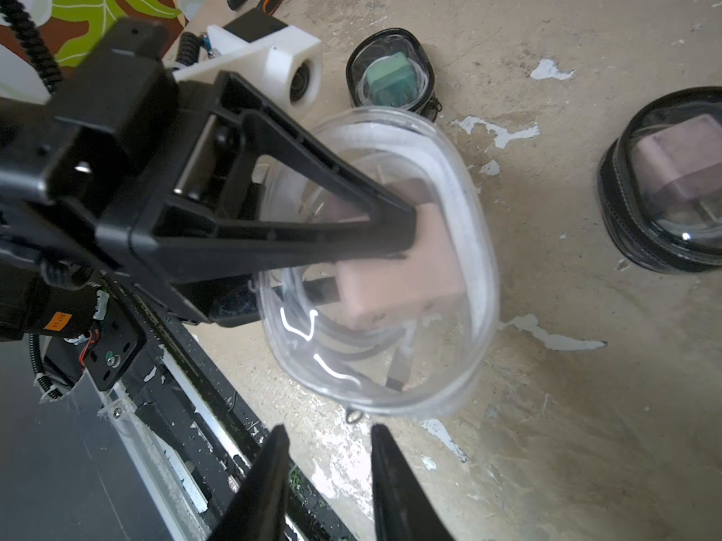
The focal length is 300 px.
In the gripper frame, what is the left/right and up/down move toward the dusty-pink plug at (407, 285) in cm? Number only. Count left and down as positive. [-2.6, -3.9]
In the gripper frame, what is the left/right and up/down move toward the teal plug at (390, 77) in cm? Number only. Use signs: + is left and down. [-5.7, -11.1]
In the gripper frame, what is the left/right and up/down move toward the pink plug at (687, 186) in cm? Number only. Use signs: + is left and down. [-21.2, -4.9]
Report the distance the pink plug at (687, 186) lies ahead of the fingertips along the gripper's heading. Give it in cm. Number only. 12.0
